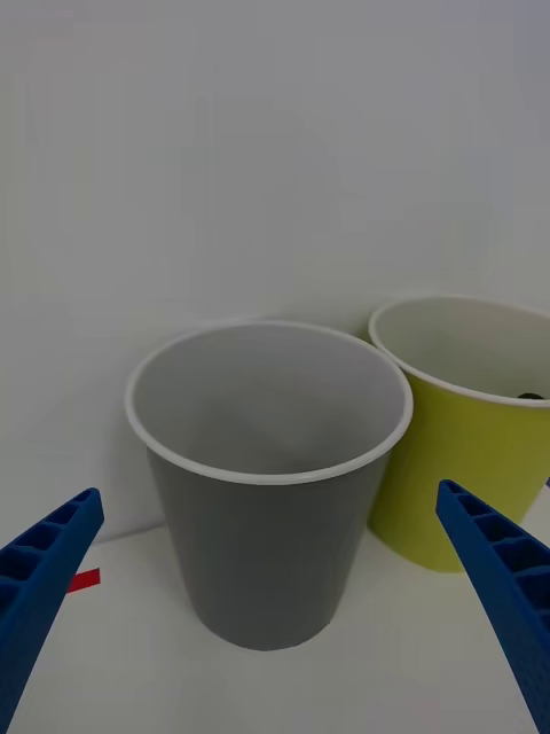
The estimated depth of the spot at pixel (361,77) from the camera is 35.8 cm.
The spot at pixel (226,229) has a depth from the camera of 37.6 cm.
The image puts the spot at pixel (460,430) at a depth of 35.8 cm.
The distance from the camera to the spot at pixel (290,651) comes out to 38.9 cm.
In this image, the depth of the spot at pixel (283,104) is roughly 34.6 cm.
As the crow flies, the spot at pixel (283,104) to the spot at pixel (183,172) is 9.4 cm.
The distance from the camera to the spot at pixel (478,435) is 35.3 cm.
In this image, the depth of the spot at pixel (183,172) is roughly 34.3 cm.
